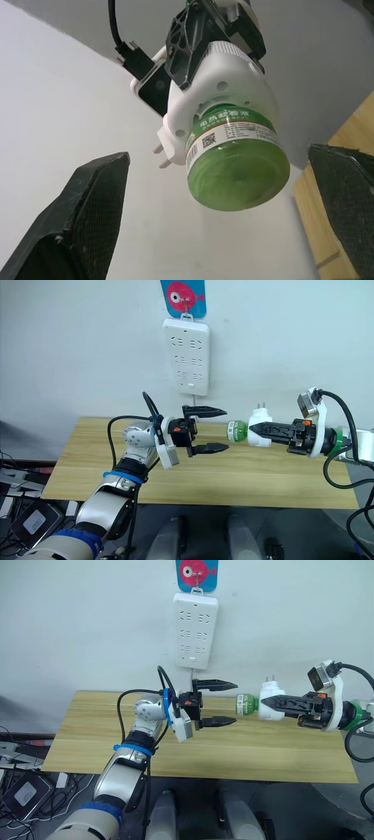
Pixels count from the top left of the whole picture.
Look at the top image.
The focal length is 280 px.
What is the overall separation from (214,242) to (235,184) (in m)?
0.302

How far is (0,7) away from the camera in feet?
1.946

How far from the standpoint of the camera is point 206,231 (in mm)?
401

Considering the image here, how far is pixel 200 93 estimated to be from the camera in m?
0.133

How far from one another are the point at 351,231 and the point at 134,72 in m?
0.189

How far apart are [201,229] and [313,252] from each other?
208mm

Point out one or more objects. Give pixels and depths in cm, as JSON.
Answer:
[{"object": "bottle", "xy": [238, 165], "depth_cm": 10.7}]

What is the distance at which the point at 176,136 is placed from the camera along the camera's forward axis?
15.0cm

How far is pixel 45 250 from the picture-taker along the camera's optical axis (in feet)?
0.197

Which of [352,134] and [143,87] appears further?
[352,134]

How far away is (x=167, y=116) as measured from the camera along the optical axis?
14.5cm

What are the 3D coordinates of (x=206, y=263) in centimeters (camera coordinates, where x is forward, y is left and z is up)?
(35.0, -2.5, -15.8)

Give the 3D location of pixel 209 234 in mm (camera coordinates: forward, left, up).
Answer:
(397, -33, -138)

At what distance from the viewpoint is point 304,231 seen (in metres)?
0.518

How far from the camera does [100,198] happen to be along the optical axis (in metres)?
0.077

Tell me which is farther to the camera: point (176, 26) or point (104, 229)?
point (176, 26)

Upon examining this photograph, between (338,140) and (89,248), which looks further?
(338,140)

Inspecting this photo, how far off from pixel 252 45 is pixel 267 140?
0.368ft
